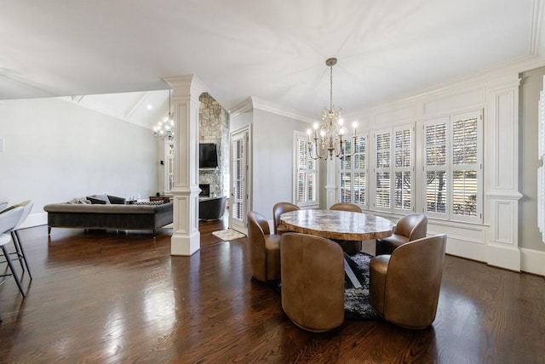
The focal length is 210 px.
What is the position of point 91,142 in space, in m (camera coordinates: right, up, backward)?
(-5.70, 1.25, -6.58)

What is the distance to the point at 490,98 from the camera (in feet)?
9.83

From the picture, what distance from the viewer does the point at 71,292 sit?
7.23 ft

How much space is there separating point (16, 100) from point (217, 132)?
16.3 ft

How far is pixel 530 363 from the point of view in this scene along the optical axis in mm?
1380

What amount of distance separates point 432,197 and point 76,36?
17.8ft

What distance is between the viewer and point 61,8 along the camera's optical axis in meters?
1.92

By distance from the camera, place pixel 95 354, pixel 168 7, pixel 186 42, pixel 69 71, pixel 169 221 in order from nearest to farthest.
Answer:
pixel 95 354 < pixel 168 7 < pixel 186 42 < pixel 69 71 < pixel 169 221

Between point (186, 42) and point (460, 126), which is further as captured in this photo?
point (460, 126)

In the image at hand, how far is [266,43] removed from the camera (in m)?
2.39

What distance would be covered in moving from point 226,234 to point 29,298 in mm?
2893

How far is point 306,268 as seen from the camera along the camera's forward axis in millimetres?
1600

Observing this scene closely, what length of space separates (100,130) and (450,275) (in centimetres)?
944

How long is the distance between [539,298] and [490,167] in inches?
67.5

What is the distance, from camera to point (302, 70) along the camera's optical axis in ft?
9.78

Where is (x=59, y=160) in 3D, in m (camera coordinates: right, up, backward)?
(-5.85, 0.60, -5.72)

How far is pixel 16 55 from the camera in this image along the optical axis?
2.69m

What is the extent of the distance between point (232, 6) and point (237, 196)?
361cm

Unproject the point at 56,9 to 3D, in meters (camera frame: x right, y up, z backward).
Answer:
(-2.00, 1.60, -1.94)

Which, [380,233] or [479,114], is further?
[479,114]

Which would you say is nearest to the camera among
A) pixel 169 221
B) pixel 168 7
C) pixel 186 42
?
pixel 168 7

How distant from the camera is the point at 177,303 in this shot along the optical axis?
2033mm

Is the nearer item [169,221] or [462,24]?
[462,24]
